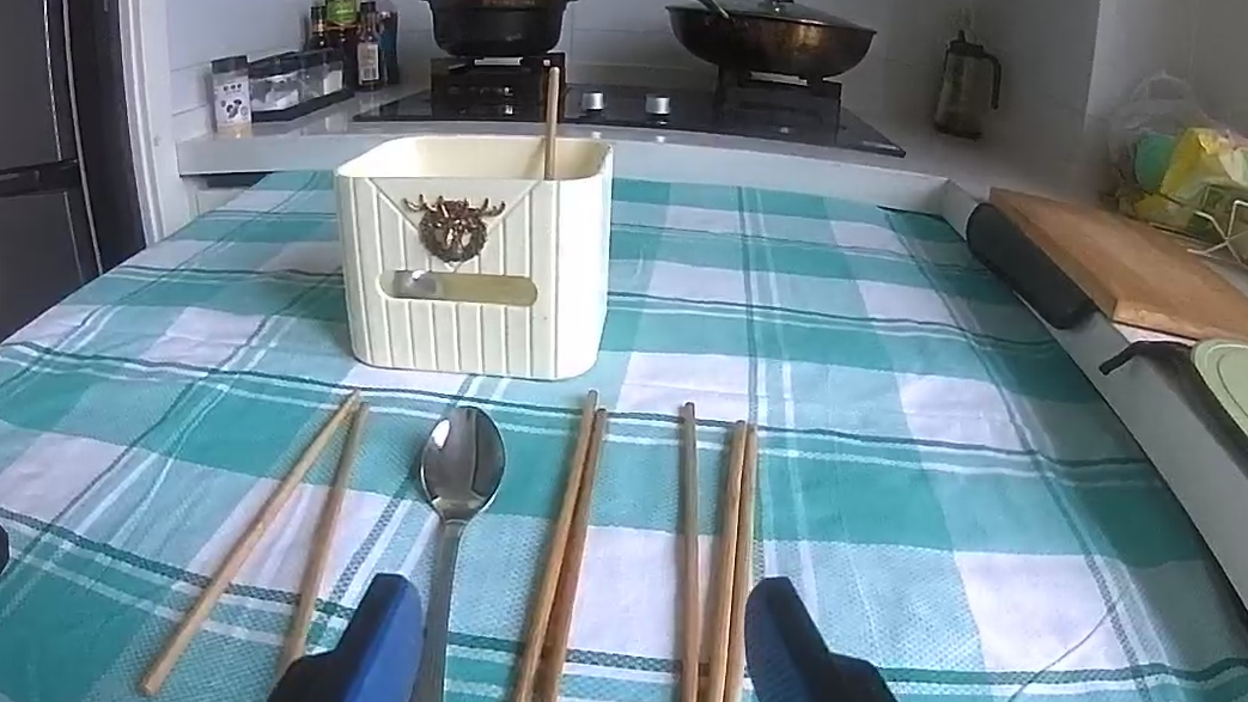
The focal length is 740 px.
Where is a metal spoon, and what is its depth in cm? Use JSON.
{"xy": [461, 470], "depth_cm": 34.8}
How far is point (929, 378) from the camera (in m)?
0.462
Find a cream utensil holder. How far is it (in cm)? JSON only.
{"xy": [427, 211], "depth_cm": 40.3}
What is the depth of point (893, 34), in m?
1.187
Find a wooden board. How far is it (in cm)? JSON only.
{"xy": [1139, 275], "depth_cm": 45.7}
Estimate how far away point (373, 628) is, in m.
0.095
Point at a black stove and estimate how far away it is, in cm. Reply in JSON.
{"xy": [468, 92], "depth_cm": 105.1}
